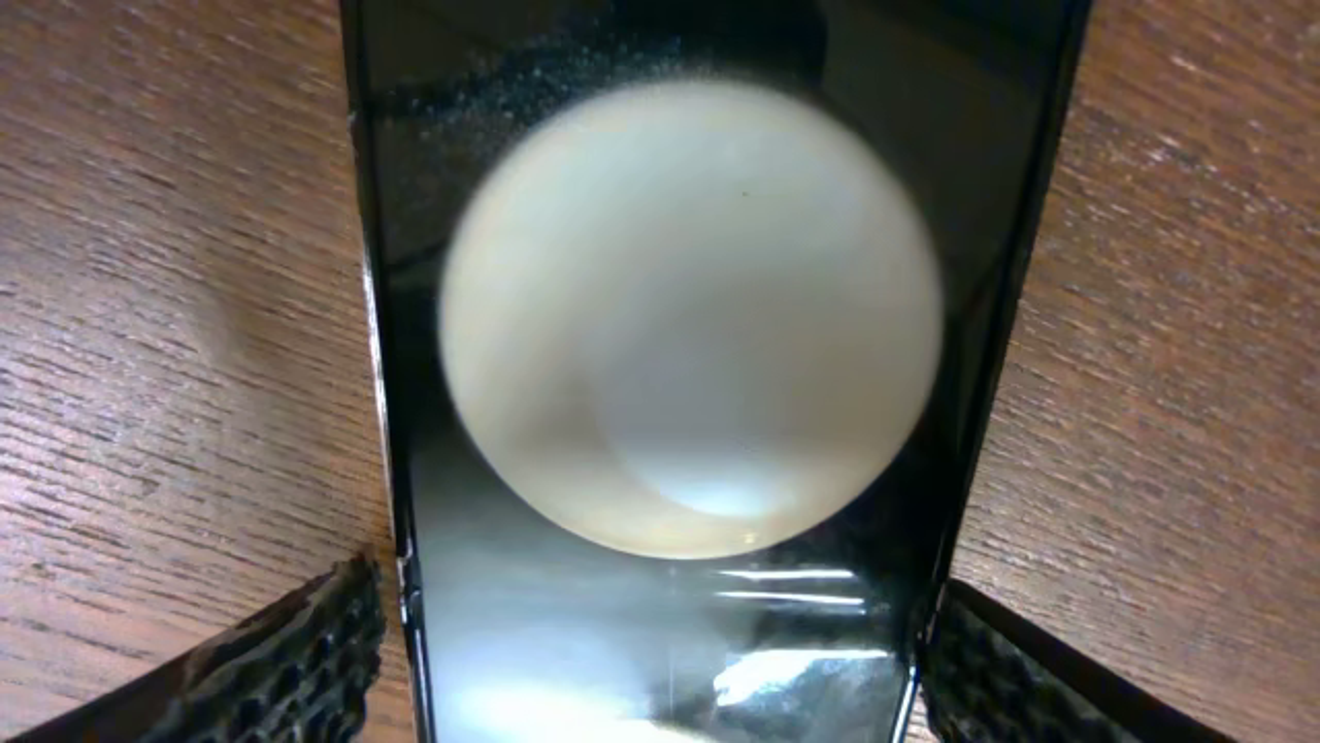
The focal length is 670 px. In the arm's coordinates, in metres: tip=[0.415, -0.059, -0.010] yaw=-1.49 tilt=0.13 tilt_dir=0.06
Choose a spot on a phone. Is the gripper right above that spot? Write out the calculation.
Phone: at (580, 640)
Where the gripper would land: (655, 609)
Error right in the picture ≈ -0.010 m
Error up in the picture ≈ -0.003 m
Picture right, in the arm's axes = (cos(yaw), sin(yaw)) = (cos(-1.49), sin(-1.49)) = (0.081, -0.997)
Picture up, in the arm's axes = (-sin(yaw), cos(yaw)) = (0.997, 0.081)
Move = error right × picture right + error up × picture up = -0.010 × (0.081, -0.997) + (-0.003) × (0.997, 0.081) = (-0.004, 0.010) m
Target = tip + move = (0.415, -0.059) + (-0.004, 0.010) = (0.411, -0.049) m
Distance to move = √((-0.004)² + 0.010²) = 0.011 m
Lined up (within 0.02 m)? 0.011 < 0.02, so yes
